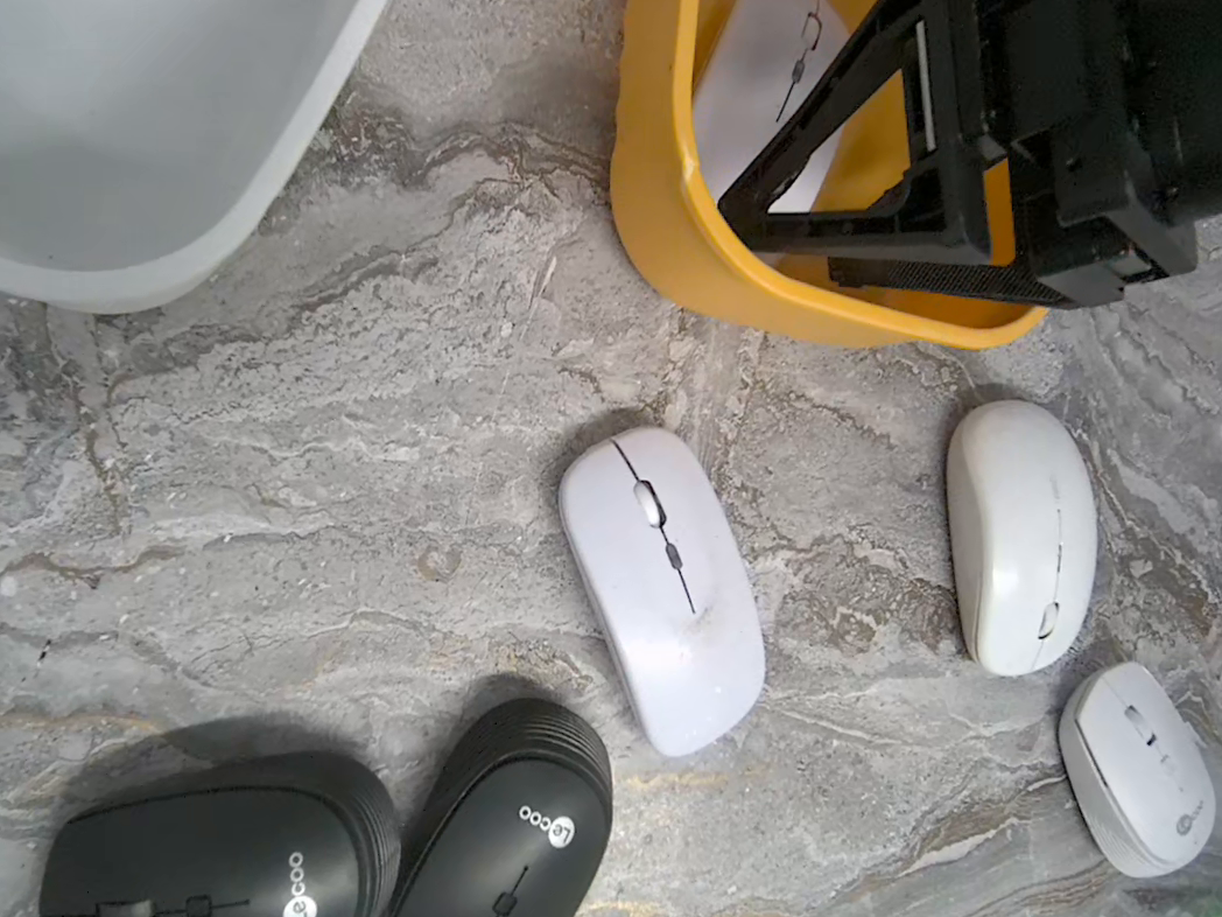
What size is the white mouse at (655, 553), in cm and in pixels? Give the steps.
Real span ≈ 10.6 cm
Edges: (610, 439), (727, 731)
Span in pixels = √((727 − 610)² + (731 − 439)²) = 315 px
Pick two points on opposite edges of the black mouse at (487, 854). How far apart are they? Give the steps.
Real span ≈ 5.8 cm
Edges: (418, 823), (582, 898)
Span in pixels = √((582 − 418)² + (898 − 823)²) = 180 px
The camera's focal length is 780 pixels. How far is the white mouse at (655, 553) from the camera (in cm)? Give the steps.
Distance from the camera = focal length × real span ÷ span in pixels = 780 × 10.6 ÷ 315 = 26.2 cm
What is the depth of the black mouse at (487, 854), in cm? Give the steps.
Distance from the camera = focal length × real span ÷ span in pixels = 780 × 5.8 ÷ 180 = 25.1 cm
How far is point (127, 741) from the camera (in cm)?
23.0
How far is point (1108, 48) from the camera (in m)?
0.184
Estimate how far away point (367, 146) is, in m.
0.250
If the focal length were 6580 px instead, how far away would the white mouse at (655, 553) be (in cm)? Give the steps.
Distance from the camera = focal length × real span ÷ span in pixels = 6580 × 10.6 ÷ 315 = 221.4 cm
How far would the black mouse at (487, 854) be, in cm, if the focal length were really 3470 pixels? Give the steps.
Distance from the camera = focal length × real span ÷ span in pixels = 3470 × 5.8 ÷ 180 = 111.8 cm
